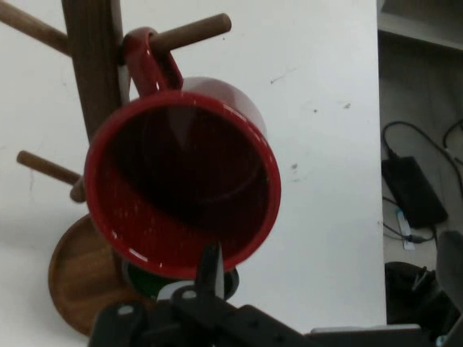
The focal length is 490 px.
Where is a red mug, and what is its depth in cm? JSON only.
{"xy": [181, 175], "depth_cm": 32.8}
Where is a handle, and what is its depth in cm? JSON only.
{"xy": [155, 73], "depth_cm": 24.1}
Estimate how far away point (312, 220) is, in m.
0.526
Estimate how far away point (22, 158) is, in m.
0.322
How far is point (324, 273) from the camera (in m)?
0.494
